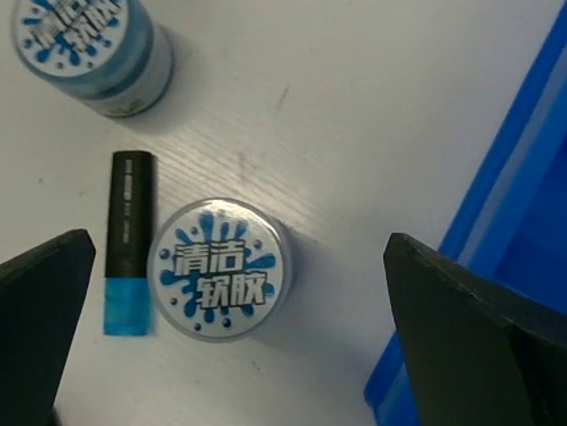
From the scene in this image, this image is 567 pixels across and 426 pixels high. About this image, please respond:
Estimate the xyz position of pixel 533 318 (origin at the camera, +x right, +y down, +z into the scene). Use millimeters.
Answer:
(41, 17, 87)

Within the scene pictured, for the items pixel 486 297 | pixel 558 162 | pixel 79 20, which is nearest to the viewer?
pixel 486 297

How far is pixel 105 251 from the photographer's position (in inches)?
11.83

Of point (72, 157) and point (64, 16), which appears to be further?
point (72, 157)

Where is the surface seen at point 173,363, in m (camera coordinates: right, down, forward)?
(-0.062, 0.085, 0.295)

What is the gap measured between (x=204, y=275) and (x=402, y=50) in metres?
0.17

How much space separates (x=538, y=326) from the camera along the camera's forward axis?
83mm

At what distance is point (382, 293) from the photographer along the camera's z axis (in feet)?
0.95

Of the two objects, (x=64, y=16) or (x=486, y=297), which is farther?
(x=64, y=16)

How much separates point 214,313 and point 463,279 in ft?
0.46

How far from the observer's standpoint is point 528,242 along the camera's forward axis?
0.926 ft

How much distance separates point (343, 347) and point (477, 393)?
202 millimetres

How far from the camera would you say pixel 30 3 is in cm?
23.9

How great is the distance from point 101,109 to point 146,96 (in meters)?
0.03

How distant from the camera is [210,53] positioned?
30.3 centimetres

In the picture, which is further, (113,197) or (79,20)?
(113,197)

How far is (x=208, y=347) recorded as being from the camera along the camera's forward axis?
0.29 metres

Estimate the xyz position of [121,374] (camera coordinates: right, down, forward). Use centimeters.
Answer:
(-9.3, 9.2, 29.6)

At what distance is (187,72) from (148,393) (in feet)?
0.61

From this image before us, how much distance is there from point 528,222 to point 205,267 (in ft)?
0.57

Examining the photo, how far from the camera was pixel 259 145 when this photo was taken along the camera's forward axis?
29.8 cm

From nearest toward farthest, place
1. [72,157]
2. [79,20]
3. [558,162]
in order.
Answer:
[79,20] → [558,162] → [72,157]

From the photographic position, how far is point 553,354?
69 mm
